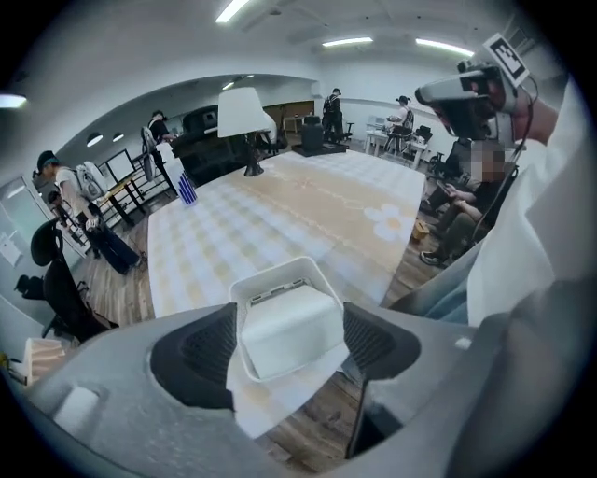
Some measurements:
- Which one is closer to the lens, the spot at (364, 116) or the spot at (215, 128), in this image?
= spot at (215, 128)
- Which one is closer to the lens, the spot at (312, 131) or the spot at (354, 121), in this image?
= spot at (312, 131)
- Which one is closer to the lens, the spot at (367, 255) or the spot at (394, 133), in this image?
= spot at (367, 255)
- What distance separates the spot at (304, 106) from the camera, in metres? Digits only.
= 4.05
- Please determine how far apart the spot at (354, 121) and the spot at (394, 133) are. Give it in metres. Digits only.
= 3.34
